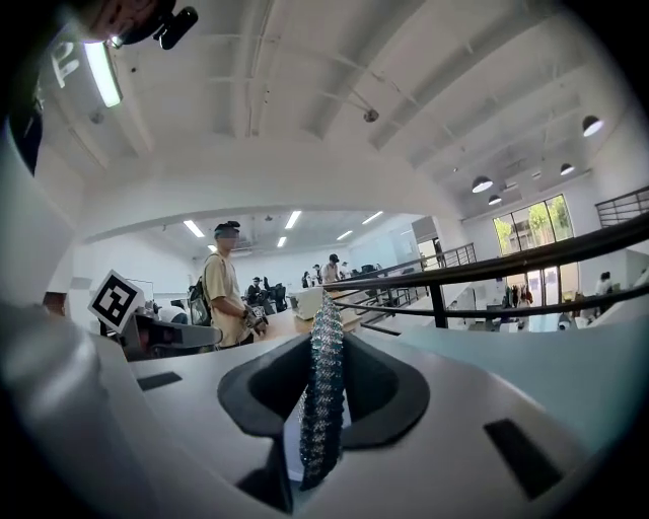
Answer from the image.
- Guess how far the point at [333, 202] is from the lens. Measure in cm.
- 240 centimeters.
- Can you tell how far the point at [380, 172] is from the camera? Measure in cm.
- 312 centimeters.
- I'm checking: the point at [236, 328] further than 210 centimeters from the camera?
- No.
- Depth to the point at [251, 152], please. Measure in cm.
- 194 centimeters.
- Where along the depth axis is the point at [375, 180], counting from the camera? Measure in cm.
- 298 centimeters.
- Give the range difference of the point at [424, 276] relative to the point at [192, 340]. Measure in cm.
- 60 centimeters.
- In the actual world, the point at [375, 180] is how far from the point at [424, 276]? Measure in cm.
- 289 centimeters.
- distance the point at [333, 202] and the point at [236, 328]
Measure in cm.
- 216 centimeters.
